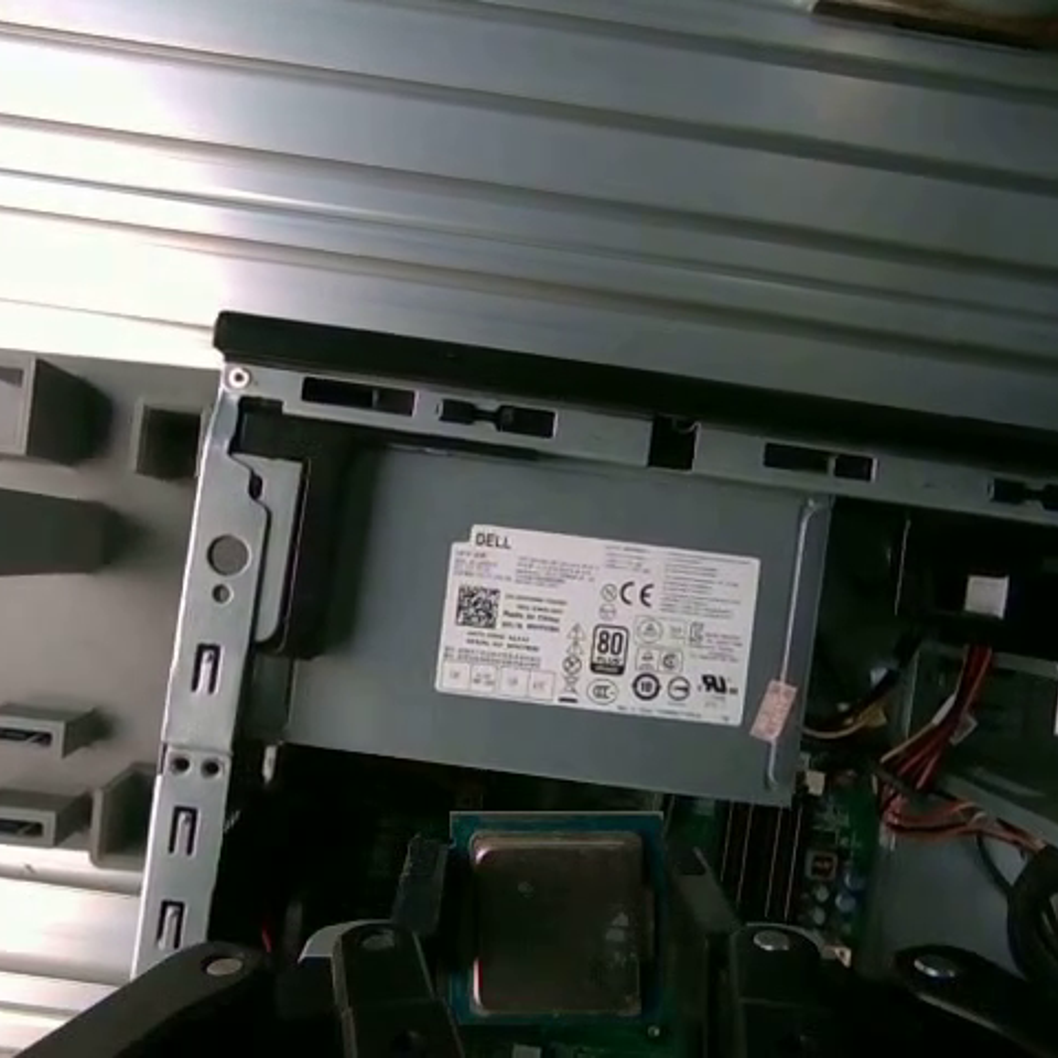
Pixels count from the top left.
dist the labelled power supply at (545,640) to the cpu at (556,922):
0.080 metres.
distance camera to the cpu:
0.150 metres.
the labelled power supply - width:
0.078 metres.
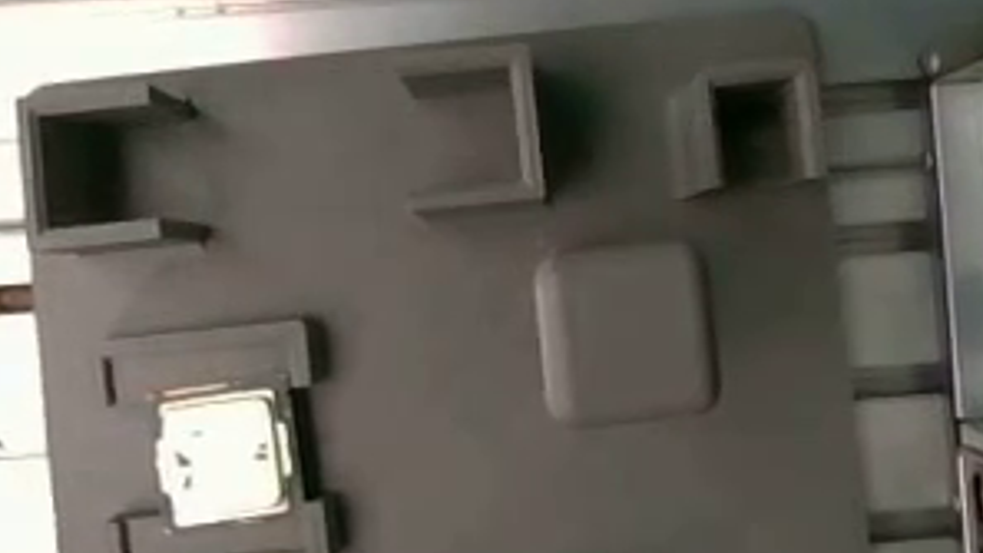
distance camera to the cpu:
0.340 metres.
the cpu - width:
0.036 metres.
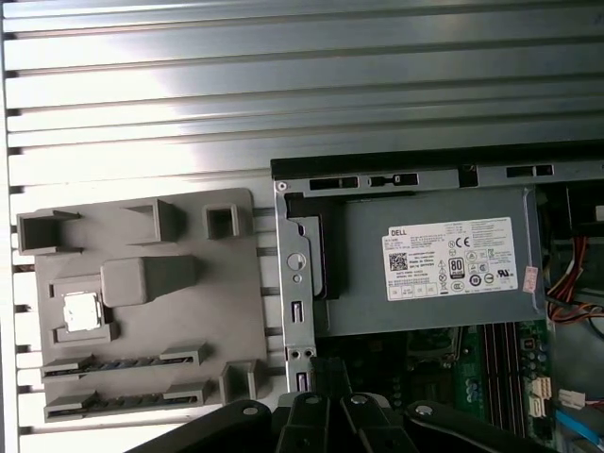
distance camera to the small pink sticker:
0.217 metres.
